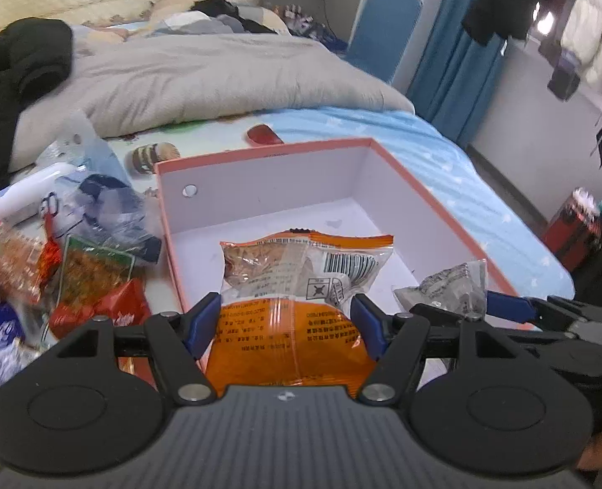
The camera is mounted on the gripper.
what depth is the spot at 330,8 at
150.1 cm
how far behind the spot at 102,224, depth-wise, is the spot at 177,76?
25.7 cm
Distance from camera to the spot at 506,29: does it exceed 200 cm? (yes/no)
no
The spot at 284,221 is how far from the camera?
44.3 cm
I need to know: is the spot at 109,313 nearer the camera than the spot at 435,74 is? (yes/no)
yes
